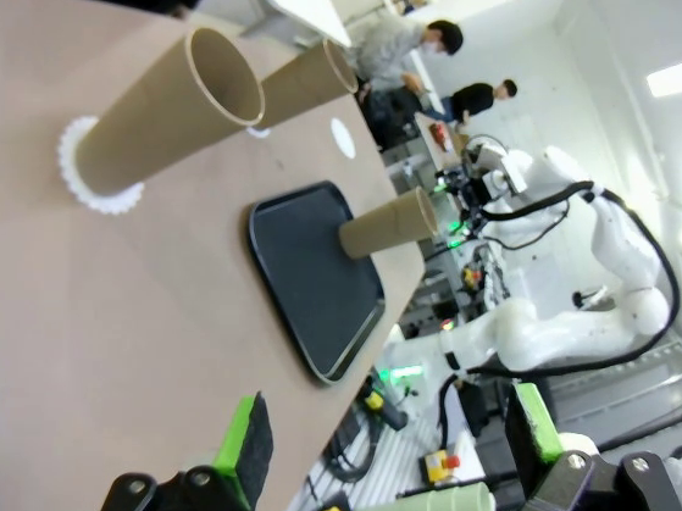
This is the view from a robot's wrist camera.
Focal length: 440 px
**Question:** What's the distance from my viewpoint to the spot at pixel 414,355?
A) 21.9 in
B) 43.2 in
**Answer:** B) 43.2 in

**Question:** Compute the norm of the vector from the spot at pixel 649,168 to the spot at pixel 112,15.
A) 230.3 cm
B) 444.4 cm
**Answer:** B) 444.4 cm

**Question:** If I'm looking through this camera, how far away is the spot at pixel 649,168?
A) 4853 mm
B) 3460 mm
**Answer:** B) 3460 mm

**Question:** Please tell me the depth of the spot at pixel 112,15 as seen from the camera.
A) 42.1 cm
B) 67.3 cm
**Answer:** A) 42.1 cm

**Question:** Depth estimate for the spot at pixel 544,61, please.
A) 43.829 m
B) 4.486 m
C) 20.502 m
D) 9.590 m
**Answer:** B) 4.486 m

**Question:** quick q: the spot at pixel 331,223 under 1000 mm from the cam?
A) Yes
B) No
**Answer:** A) Yes

